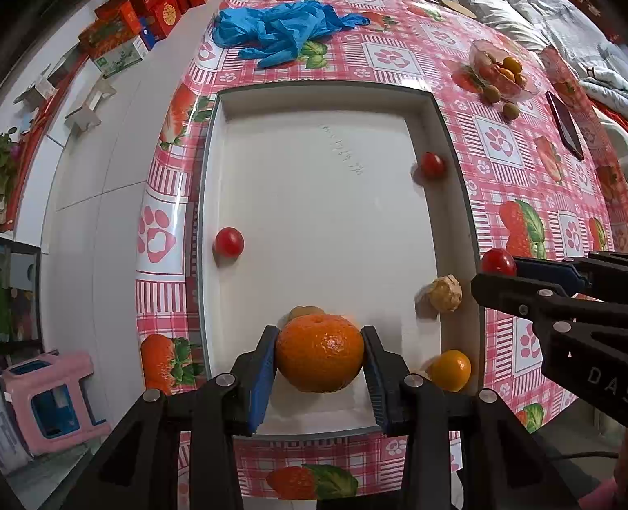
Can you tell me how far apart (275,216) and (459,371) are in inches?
7.69

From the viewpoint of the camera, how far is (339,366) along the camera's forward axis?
0.094 meters

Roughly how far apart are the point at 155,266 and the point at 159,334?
5.5 cm

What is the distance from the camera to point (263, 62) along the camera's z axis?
0.760 feet

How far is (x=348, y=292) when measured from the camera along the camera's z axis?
7.68 inches

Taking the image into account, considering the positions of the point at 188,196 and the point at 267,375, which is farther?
the point at 188,196

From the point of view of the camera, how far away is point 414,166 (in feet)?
0.709

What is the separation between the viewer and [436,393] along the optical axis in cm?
6.6

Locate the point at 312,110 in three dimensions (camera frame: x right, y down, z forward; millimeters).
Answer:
(-2, -145, 223)

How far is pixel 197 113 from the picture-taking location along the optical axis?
213mm

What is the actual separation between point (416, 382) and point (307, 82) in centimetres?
24.1

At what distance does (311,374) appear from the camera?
0.092 metres

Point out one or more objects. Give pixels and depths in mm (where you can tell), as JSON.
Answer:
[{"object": "dark phone", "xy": [565, 124]}, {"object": "large mandarin", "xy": [319, 351], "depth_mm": 95}, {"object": "pink stool", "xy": [47, 401]}, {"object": "walnut-like fruit", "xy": [443, 293], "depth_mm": 176}, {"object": "white tray", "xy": [317, 217], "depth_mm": 204}]

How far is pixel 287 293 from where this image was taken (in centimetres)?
19.4

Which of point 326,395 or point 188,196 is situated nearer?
point 326,395

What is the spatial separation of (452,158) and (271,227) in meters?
0.171

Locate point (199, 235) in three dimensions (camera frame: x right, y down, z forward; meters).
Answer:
(-0.082, -0.015, 0.168)

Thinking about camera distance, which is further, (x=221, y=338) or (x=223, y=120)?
(x=223, y=120)
